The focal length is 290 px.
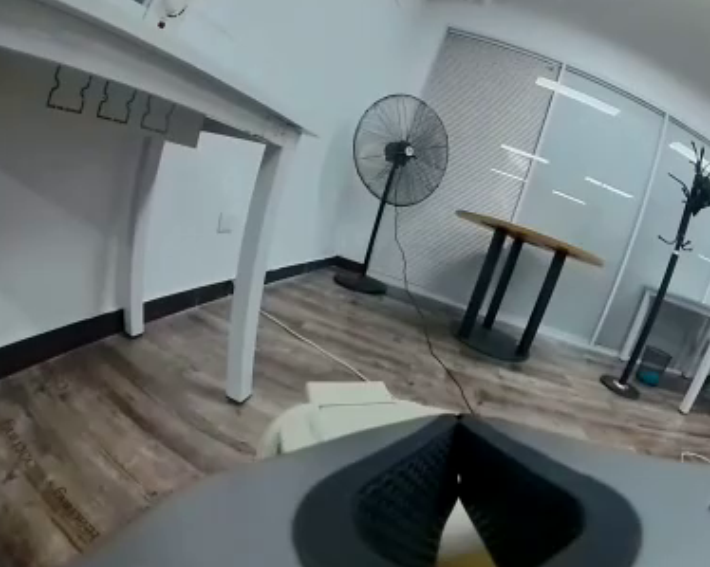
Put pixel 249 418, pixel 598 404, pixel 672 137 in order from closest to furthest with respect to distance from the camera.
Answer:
pixel 249 418
pixel 598 404
pixel 672 137

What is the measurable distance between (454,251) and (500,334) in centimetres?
79.8

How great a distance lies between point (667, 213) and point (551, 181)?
3.892 ft

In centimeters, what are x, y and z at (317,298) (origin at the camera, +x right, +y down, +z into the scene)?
(-21.9, 8.9, 175.0)

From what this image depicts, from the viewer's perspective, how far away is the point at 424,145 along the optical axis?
1.961 m

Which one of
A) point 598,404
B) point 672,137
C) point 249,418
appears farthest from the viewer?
point 672,137

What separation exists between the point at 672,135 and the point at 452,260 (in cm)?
241.2

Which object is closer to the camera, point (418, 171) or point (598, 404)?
point (598, 404)

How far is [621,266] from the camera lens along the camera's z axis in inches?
68.08

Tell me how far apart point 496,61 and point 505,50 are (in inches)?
5.92

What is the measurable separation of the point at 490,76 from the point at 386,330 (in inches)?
86.91

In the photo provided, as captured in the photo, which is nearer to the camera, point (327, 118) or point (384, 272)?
point (327, 118)

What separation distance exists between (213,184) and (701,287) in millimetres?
3786

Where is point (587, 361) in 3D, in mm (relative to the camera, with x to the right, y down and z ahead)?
(1713, 629, 1652)

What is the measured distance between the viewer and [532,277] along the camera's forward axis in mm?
2051

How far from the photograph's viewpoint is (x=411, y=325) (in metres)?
1.671

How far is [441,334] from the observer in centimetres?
162.9

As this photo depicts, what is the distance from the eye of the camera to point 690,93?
3.708ft

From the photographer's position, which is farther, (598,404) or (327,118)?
(327,118)

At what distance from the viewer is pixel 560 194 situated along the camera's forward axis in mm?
1842

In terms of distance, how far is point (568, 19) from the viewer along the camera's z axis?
1487 millimetres

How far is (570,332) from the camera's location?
200.2cm

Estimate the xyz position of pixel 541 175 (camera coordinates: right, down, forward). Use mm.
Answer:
(1452, -901, 1874)
